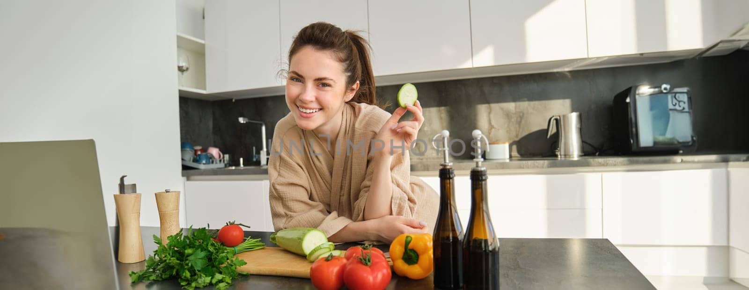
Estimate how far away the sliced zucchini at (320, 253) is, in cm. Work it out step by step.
Edge pixels: (306, 258), (334, 243)
Physical size ≈ 6.7 cm
Apparent size = √((334 − 306)² + (258 − 243)²) = 32 px
Focal length ≈ 430 px
Distance from the camera = focal length × physical size / apparent size = 430 × 6.7 / 32 = 90.0 cm
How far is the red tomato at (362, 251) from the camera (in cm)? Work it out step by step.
Edge pixels: (344, 256), (386, 255)
Physical size ≈ 7.9 cm
Apparent size = √((386 − 344)² + (256 − 255)²) = 42 px
Distance from the camera = focal length × physical size / apparent size = 430 × 7.9 / 42 = 80.9 cm
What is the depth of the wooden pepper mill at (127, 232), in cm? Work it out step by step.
Edge pixels: (127, 193), (131, 263)
Physical size ≈ 15.9 cm
Apparent size = √((131 − 127)² + (263 − 193)²) = 70 px
Distance from the camera = focal length × physical size / apparent size = 430 × 15.9 / 70 = 97.7 cm
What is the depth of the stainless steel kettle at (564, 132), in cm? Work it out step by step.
Edge pixels: (567, 113), (567, 159)
Physical size ≈ 30.6 cm
Apparent size = 159 − 113 = 46 px
Distance from the camera = focal length × physical size / apparent size = 430 × 30.6 / 46 = 286.0 cm
